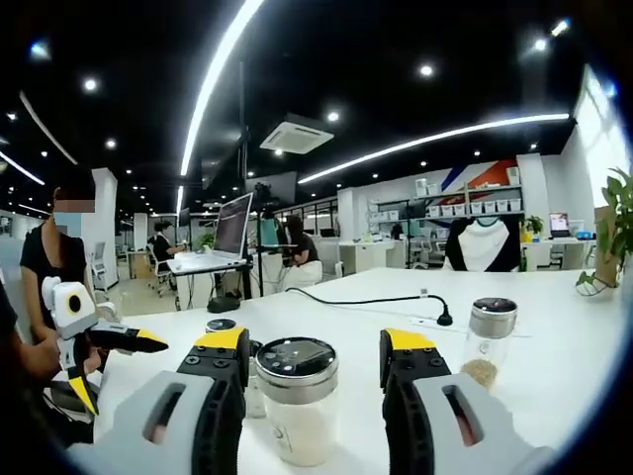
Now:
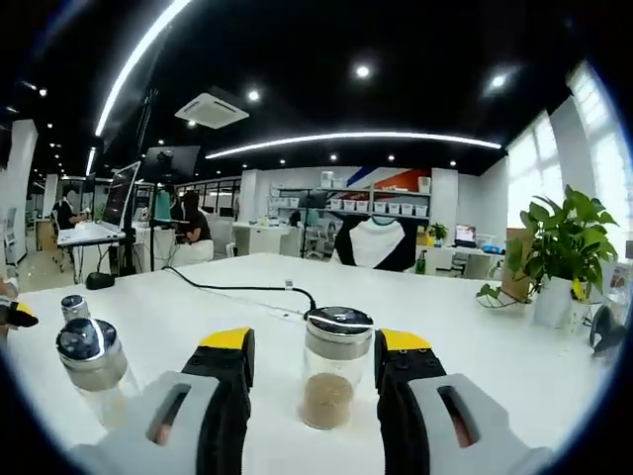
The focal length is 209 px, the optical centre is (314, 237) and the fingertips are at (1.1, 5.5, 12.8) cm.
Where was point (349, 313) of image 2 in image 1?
[499, 301]
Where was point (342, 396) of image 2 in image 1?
[489, 378]
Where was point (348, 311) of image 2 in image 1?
[498, 299]
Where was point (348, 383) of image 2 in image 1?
[492, 365]
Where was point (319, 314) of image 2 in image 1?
[481, 304]
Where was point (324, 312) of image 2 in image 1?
[483, 302]
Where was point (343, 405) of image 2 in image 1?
[489, 387]
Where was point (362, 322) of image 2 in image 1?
[508, 307]
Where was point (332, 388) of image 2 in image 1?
[481, 372]
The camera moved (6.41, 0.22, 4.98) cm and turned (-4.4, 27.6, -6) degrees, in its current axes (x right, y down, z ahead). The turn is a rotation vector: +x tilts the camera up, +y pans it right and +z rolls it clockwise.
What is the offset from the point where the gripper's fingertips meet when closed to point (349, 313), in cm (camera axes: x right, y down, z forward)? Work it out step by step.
Match in image 1: (499, 301)
Lens distortion: too large to triangulate
Depth ≈ 16.6 cm
Right of the camera ≈ 2.9 cm
Down from the camera ≈ 6.4 cm
Offset = (right, down, depth) − fingertips = (2.9, 6.4, 16.6) − (1.1, 5.5, 12.8) = (1.8, 0.9, 3.8) cm
Between the fingers? no
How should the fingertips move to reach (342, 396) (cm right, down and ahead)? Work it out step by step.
Match in image 1: (489, 378)
Lens distortion: too large to triangulate
Depth ≈ 13.8 cm
Right of the camera ≈ 2.4 cm
Down from the camera ≈ 13.4 cm
Offset = (right, down, depth) − fingertips = (2.4, 13.4, 13.8) − (1.1, 5.5, 12.8) = (1.3, 7.9, 1.0) cm
Between the fingers? no
